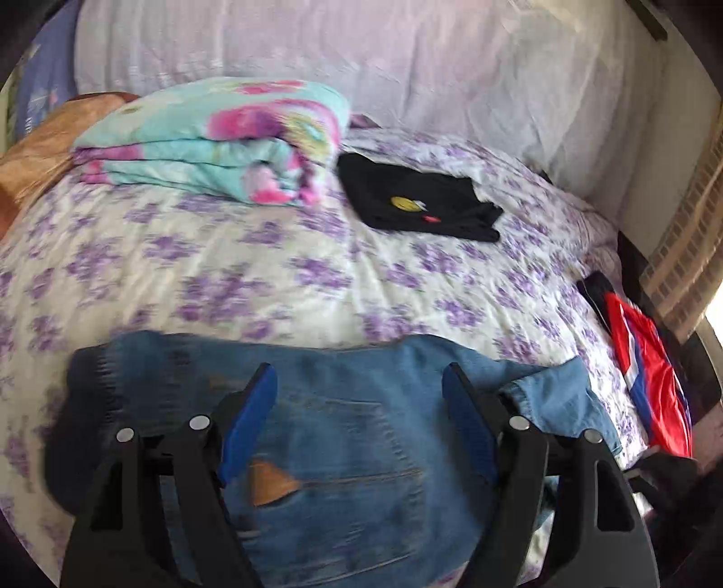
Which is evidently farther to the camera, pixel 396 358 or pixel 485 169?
pixel 485 169

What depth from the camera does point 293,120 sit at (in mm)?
276

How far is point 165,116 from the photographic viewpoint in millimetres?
249

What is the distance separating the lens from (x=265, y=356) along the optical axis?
6.07 inches

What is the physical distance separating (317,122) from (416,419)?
1.176ft

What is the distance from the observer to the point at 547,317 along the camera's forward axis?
0.351 metres

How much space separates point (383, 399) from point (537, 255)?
53.0 centimetres

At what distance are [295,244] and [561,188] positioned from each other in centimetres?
86.2

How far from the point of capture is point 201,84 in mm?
384

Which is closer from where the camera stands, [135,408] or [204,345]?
[135,408]

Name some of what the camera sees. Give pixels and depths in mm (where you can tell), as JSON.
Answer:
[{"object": "red garment", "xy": [651, 370]}, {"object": "flowered bedspread", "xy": [217, 271], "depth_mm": 221}, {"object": "rolled tie-dye blanket", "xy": [217, 140]}, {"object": "black garment", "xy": [420, 203], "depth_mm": 411}]

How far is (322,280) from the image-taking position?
0.814ft

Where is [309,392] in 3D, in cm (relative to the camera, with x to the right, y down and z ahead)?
(-2.8, 5.5, 15.3)

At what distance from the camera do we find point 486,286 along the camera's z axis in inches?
13.70

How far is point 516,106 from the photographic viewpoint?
0.507 metres

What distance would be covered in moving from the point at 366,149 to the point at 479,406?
23.21 inches

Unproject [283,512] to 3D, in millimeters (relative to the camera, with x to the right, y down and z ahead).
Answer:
(-35, 100, 96)
